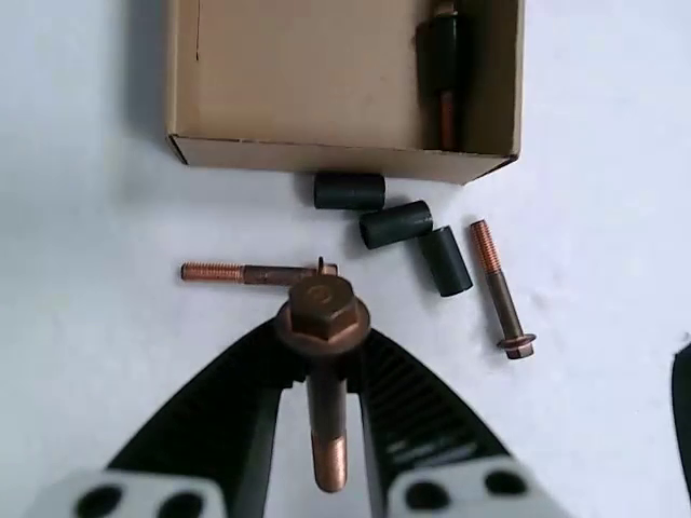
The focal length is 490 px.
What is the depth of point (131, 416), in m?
0.235
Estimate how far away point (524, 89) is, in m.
0.279
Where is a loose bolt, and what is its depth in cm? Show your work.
Location: (497, 285)
Edges: (469, 228), (525, 358)
Apparent span = √((525 - 469)² + (358 - 228)²) = 142 px
True span ≈ 7.5 cm
Distance from the camera = focal length · true span / apparent span = 490 · 7.5 / 142 = 25.9 cm
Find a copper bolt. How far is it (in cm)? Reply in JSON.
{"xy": [326, 325], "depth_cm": 11.1}
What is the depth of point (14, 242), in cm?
23.3
